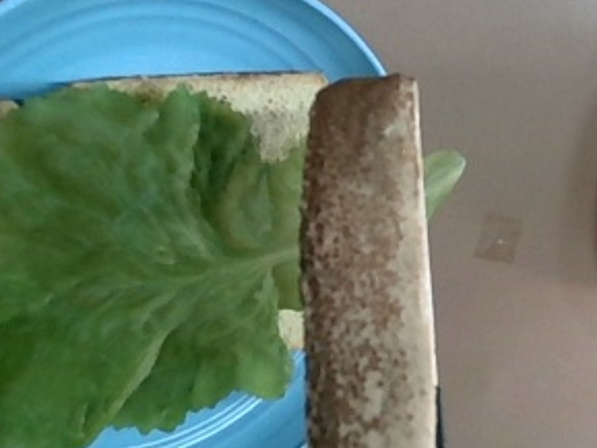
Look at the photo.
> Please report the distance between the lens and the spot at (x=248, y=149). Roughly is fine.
about 10 inches
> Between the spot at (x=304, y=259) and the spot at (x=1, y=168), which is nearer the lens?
the spot at (x=304, y=259)
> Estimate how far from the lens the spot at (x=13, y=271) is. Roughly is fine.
about 9 inches
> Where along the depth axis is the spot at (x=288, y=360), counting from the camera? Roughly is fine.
about 11 inches
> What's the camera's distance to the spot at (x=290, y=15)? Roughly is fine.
about 11 inches
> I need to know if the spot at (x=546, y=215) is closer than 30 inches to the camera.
yes
